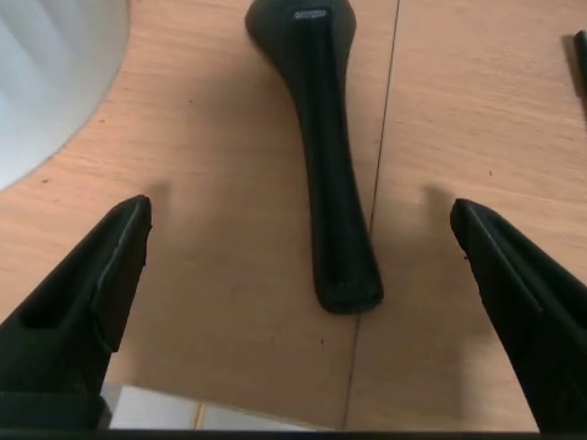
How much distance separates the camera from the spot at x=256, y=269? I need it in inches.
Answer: ~6.3 in
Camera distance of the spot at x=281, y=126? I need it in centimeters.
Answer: ~19.2 cm
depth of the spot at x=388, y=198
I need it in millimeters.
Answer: ~180 mm
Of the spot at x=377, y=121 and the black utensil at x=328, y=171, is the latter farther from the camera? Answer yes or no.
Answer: no
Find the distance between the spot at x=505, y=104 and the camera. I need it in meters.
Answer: ~0.209 m
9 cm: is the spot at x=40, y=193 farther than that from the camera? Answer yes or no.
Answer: yes
